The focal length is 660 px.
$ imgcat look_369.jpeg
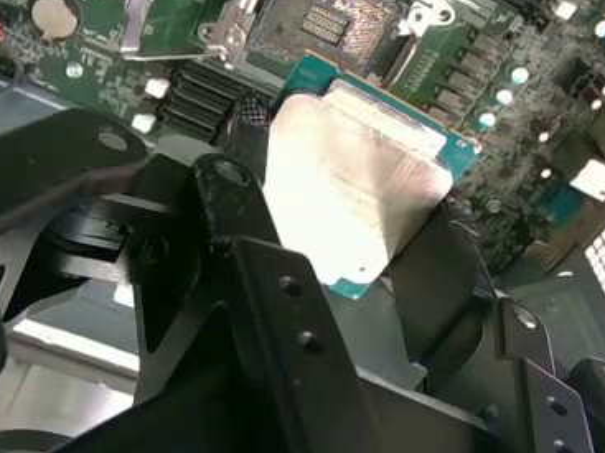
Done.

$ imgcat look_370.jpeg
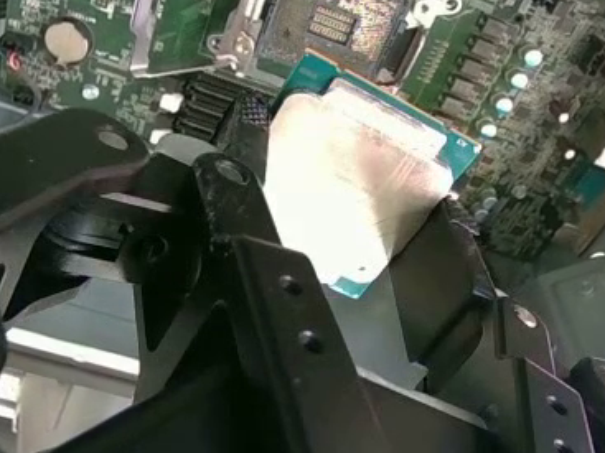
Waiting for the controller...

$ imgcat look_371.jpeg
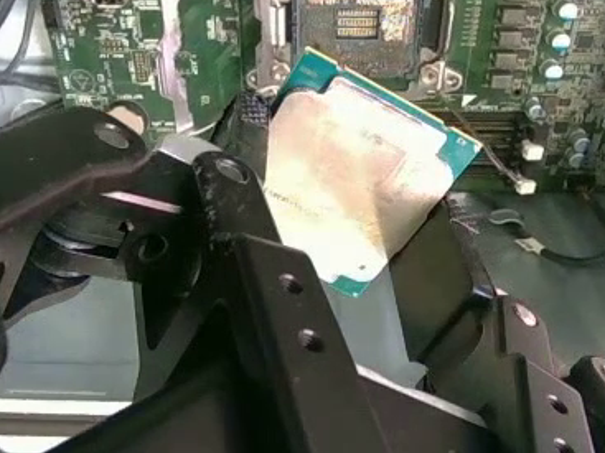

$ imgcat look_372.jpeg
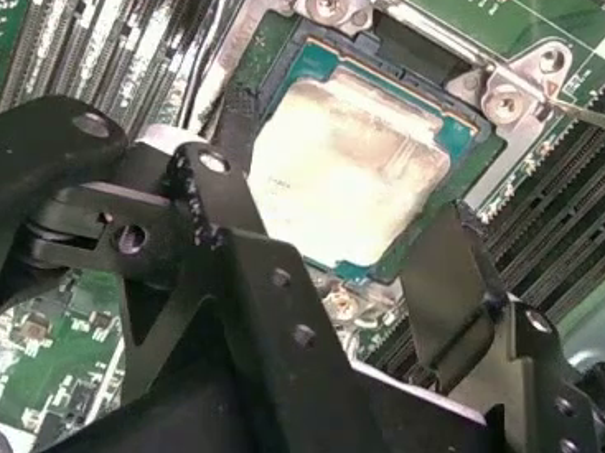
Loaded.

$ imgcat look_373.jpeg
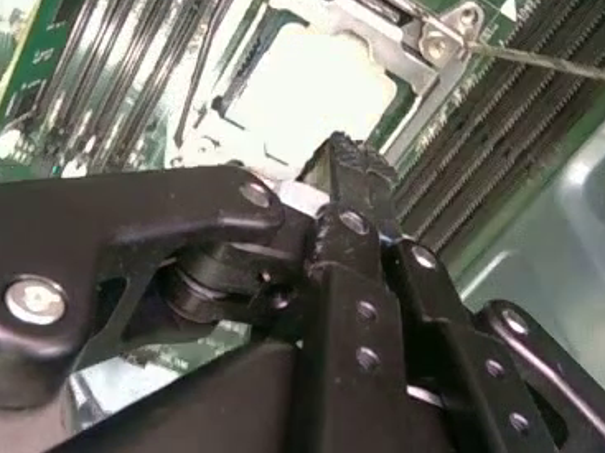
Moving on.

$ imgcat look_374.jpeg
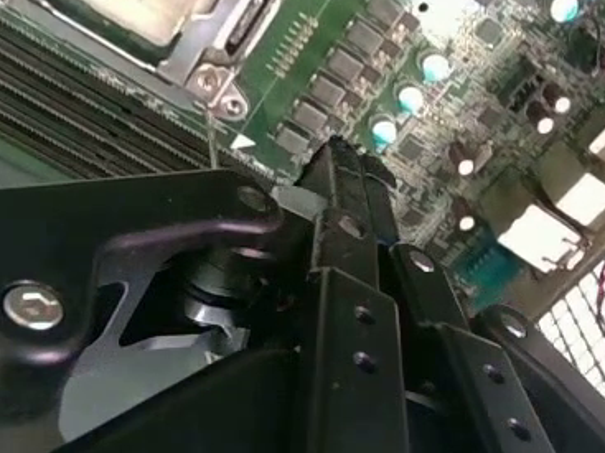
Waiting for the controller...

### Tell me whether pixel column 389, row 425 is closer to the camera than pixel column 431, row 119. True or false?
true

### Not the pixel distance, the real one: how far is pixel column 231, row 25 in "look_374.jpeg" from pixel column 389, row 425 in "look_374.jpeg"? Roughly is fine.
approx. 153 millimeters

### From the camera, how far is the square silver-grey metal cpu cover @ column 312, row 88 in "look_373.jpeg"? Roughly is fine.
approx. 208 millimeters

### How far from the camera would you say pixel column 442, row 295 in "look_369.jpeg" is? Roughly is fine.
approx. 131 millimeters

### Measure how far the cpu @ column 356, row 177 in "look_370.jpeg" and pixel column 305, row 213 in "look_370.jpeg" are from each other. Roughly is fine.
approx. 14 millimeters

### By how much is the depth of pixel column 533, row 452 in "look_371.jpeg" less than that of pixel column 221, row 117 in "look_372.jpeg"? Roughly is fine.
59 millimeters

